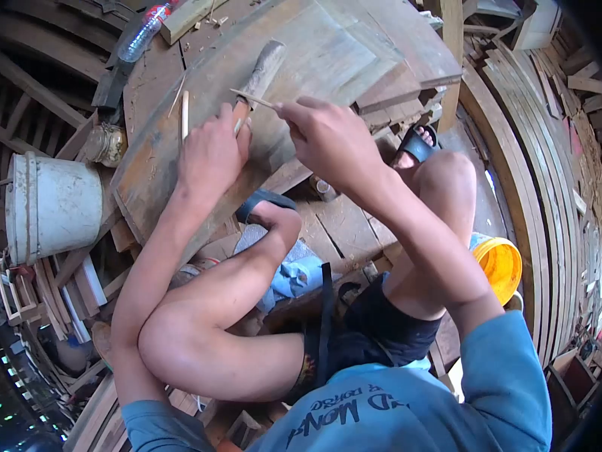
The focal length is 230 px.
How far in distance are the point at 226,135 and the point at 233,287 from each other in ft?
0.681

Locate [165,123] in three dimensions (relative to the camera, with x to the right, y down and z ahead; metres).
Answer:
(-0.235, -0.185, 0.330)

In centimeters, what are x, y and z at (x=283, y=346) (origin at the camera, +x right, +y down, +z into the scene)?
(-2.6, 20.2, 35.1)

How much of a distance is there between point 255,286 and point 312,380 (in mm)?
224

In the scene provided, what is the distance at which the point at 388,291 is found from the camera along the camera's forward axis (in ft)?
1.249

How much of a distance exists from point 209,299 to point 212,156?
0.179 metres

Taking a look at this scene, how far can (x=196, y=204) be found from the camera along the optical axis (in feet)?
0.783

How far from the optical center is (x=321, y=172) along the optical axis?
227 mm

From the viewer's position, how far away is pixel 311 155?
0.216 meters

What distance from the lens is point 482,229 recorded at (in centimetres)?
86.3

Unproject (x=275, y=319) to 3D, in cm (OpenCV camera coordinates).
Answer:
(-6.3, 23.8, 55.2)

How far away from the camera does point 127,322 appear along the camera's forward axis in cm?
20.4

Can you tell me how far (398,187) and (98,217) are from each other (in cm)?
69.0

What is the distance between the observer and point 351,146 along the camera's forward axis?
20.6 cm

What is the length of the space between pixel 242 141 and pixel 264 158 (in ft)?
0.153

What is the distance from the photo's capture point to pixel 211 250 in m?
1.073

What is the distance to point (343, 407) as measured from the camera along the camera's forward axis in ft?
0.630

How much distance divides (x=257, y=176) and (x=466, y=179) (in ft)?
0.976
